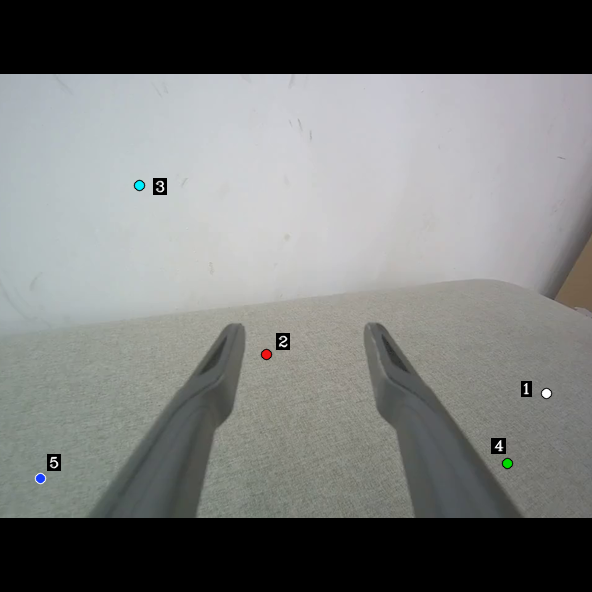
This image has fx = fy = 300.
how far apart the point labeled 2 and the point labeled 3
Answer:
11.5 in
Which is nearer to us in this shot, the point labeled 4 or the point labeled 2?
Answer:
The point labeled 4
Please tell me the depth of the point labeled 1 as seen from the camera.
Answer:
10.2 in
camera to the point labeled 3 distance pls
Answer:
16.1 in
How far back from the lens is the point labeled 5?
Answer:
6.6 in
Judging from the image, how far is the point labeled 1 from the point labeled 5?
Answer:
15.4 in
